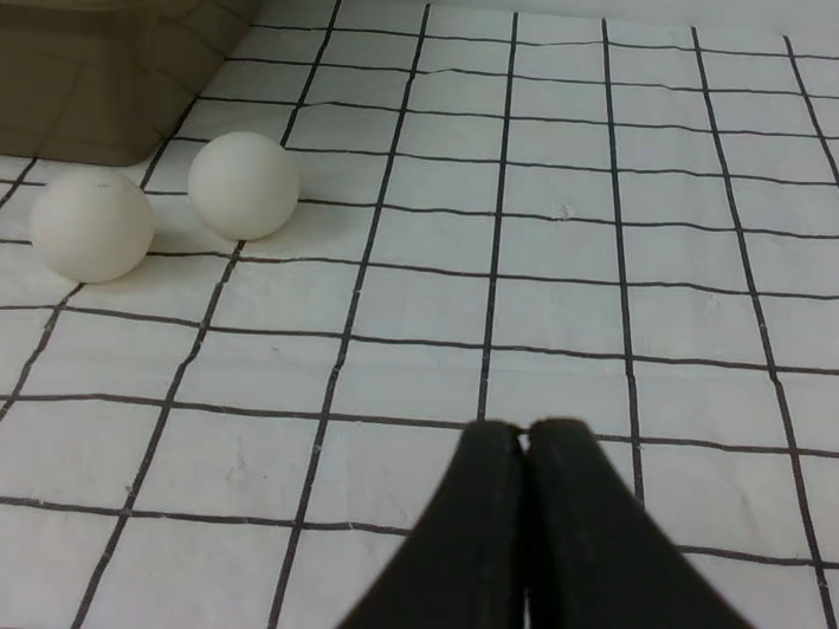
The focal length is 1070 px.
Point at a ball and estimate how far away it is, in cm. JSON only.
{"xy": [91, 213], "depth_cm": 36.2}
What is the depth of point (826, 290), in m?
0.392
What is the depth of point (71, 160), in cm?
44.1
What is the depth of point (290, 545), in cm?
28.8
